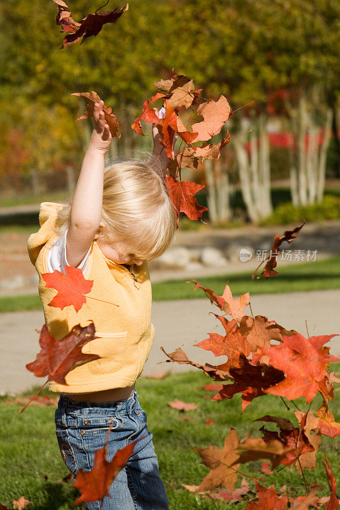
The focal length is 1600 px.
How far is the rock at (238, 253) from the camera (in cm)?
1350.3
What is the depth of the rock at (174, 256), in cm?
1277.0
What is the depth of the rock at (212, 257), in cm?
1286.2
